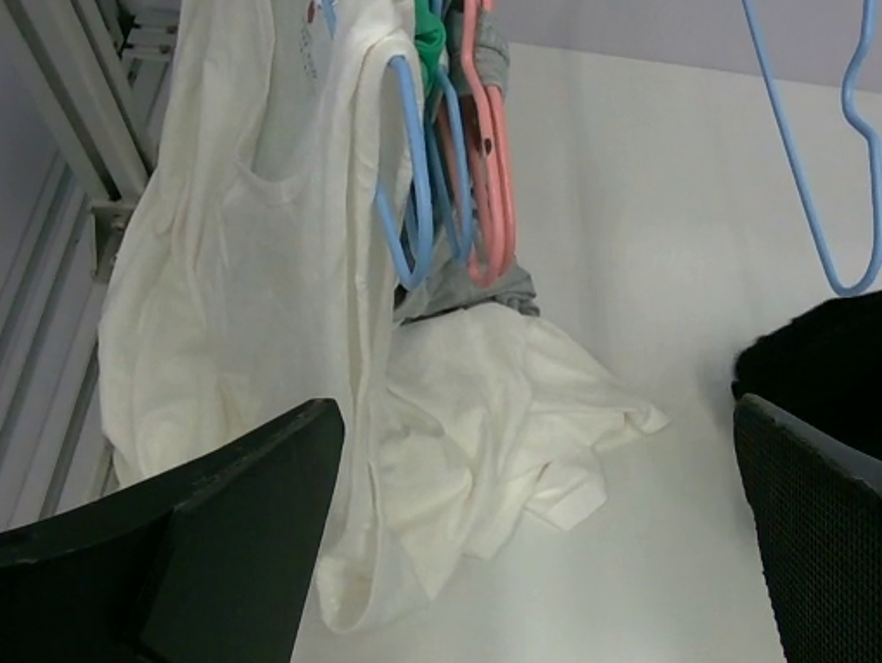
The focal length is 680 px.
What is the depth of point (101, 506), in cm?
8.8
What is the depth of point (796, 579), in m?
0.11
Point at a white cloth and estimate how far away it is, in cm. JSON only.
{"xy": [248, 308], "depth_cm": 37.4}
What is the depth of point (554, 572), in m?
0.47
